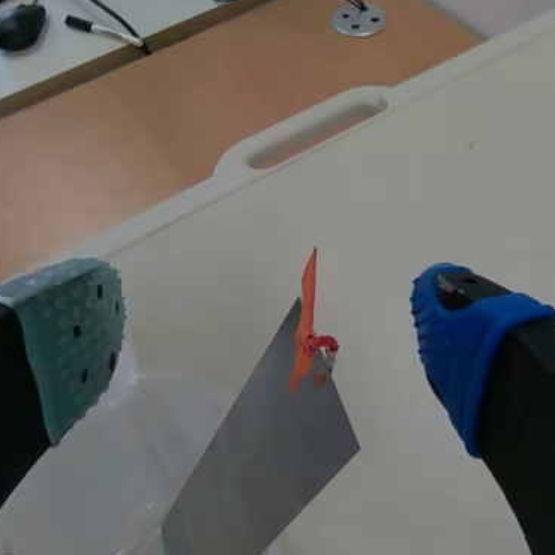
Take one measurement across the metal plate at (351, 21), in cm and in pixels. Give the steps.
Physical size ~ 7.2 cm
Edges: (333, 21), (386, 21)
Size in the image = 386 - 333 = 53 px
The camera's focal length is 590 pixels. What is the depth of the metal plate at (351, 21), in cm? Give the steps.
Depth = focal length * physical size / size in the image = 590 * 7.2 / 53 = 80.2 cm
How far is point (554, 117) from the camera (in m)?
0.366
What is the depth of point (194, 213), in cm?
33.8
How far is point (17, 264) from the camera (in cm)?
61.1
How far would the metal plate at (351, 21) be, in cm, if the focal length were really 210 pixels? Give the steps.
Depth = focal length * physical size / size in the image = 210 * 7.2 / 53 = 28.5 cm
